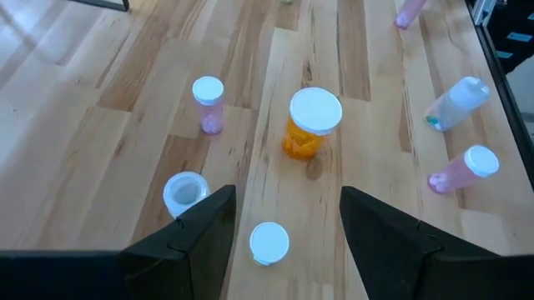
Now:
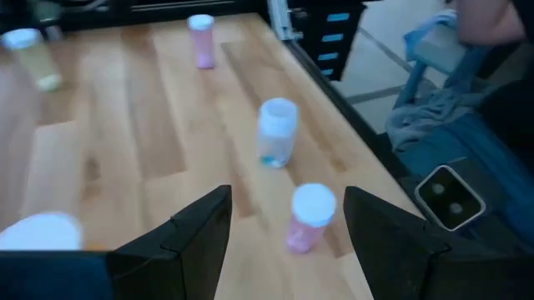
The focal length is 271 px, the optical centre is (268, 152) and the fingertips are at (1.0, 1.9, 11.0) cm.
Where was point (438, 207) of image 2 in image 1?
out of view
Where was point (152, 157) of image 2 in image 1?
[348, 81]
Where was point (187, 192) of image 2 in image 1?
[369, 118]
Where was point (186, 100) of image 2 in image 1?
[379, 48]
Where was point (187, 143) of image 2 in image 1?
[373, 82]
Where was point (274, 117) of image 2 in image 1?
[468, 91]
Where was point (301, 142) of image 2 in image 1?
[464, 121]
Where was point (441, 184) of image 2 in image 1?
out of view
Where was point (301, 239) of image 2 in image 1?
[443, 183]
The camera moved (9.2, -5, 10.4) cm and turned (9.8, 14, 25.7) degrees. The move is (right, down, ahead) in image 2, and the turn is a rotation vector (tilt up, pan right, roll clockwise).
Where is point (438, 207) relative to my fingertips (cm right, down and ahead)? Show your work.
Match in image 1: out of view, so can't triangulate
Depth ≈ 21.4 cm
Right of the camera = (x - centre x) * depth / focal length = (438 - 268) * 21.4 / 271 = 13.4 cm
Down from the camera = (y - centre y) * depth / focal length = (207 - 152) * 21.4 / 271 = 4.3 cm
From the fingertips = (right, down, depth) - fingertips = (13.4, 4.3, 21.4) - (1.0, 1.9, 11.0) = (12.4, 2.4, 10.4) cm
Between the fingers? no
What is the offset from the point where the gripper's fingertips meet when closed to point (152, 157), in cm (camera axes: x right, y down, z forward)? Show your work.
Match in image 1: (348, 81)
Lens distortion: small
With the camera's turn undone = (348, 81) rotated by (-9.8, -14, -25.7) degrees = (254, 117)
Disparity in x = 254 - 152 = 102 px
Pixels from centre = 254 - 268 = -14 px
Depth = (focal length * move right - pixels from centre * move ahead) / disparity = (271 * 9.2 - (-14) * 10.4) / 102 = (2493.2 - (-145.6)) / 102 = 2638.8 / 102 = 25.9 cm
Right of the camera = (x - centre x) * depth / focal length = (152 - 268) * 25.9 / 271 = -11.1 cm
Down from the camera = (y - centre y) * depth / focal length = (157 - 152) * 25.9 / 271 = 0.5 cm
From the fingertips = (right, down, depth) - fingertips = (-11.1, 0.5, 25.9) - (1.0, 1.9, 11.0) = (-12.1, -1.4, 14.9) cm
Between the fingers? no
